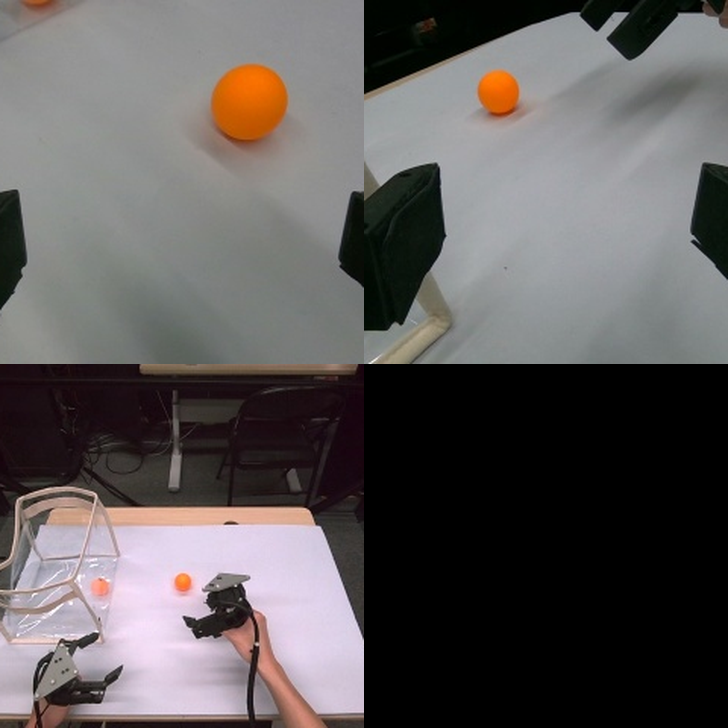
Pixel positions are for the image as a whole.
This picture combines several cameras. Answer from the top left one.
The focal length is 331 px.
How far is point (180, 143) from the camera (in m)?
0.191
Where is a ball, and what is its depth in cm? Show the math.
Location: (249, 102)
Endpoints: (249, 64), (249, 141)
Span in the image = 141 − 64 = 77 px
Real span ≈ 4.0 cm
Distance = focal length × real span ÷ span in the image = 331 × 4.0 ÷ 77 = 17.2 cm
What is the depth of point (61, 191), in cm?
17.6
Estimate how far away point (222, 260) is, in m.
0.156
